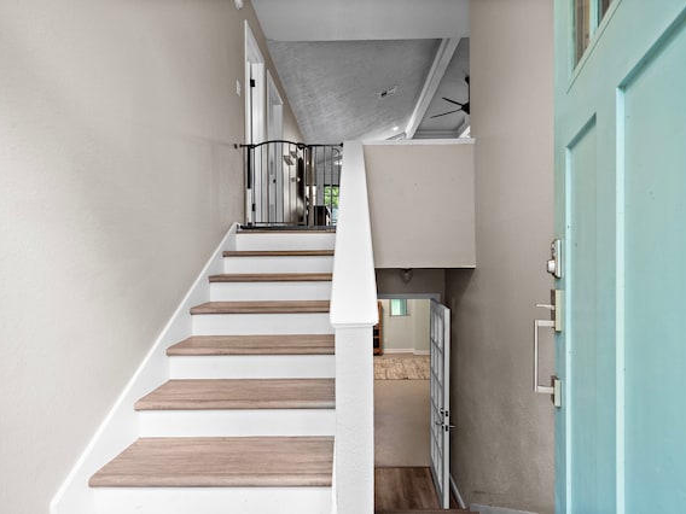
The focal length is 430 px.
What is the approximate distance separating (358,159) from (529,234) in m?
0.98

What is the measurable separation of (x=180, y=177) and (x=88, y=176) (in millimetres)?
826

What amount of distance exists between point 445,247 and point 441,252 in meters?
0.05

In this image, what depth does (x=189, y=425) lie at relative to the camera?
1.72m

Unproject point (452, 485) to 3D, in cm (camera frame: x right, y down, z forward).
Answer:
(103, 215, 402)

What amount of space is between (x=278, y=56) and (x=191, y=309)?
4.13m

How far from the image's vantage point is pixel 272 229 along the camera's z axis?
3.37 meters

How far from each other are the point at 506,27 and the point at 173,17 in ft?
5.73

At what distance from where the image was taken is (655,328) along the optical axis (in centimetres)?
58

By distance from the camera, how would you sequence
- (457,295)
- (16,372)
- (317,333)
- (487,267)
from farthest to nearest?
(457,295) > (487,267) > (317,333) > (16,372)

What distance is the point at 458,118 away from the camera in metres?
8.48

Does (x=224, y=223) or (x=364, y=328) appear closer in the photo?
(x=364, y=328)

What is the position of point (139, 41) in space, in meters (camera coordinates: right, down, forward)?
(-0.86, -0.91, 1.85)

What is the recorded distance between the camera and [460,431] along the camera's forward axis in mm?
3711

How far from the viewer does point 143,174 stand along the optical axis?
186 centimetres

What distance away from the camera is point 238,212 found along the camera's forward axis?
3539mm

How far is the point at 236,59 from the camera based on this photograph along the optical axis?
345 cm

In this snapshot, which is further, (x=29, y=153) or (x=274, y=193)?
(x=274, y=193)

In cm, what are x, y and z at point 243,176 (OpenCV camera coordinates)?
(-86, -69, 375)

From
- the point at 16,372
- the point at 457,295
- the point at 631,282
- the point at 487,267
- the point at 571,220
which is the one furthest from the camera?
the point at 457,295

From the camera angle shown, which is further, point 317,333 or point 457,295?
point 457,295

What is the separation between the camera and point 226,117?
10.5 feet

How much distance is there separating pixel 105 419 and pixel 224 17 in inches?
108
